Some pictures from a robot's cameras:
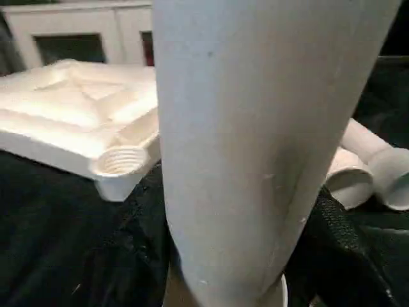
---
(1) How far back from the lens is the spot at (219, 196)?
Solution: Roughly 0.06 m
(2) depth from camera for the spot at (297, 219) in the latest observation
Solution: Roughly 0.06 m
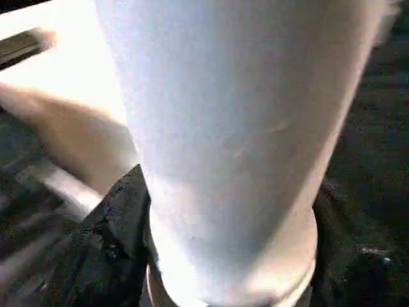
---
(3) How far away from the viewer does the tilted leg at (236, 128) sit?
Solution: Roughly 0.05 m
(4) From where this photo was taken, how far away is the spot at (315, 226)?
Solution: Roughly 0.07 m
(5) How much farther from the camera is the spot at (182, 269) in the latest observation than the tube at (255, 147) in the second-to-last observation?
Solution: 0.03 m
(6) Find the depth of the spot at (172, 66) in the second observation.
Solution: Roughly 0.04 m
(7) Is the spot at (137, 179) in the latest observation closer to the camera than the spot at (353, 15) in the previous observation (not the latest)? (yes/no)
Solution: No
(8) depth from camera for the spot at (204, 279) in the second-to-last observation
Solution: Roughly 0.07 m
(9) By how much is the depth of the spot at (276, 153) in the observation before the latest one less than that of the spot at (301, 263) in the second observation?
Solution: 0.02 m
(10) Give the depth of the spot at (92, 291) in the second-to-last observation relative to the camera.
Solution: Roughly 0.05 m
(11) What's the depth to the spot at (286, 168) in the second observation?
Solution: Roughly 0.05 m
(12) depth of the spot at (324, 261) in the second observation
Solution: Roughly 0.07 m
